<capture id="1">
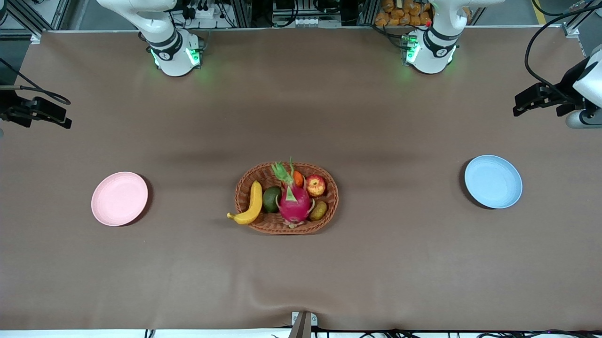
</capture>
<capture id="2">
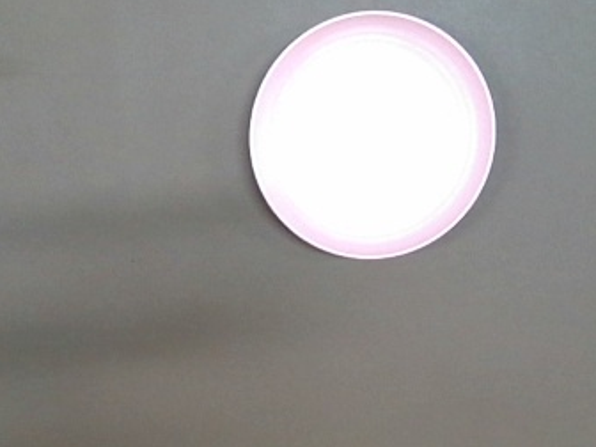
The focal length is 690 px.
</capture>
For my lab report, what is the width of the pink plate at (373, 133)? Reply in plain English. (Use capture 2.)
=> The true width of the pink plate at (373, 133) is 199 mm.
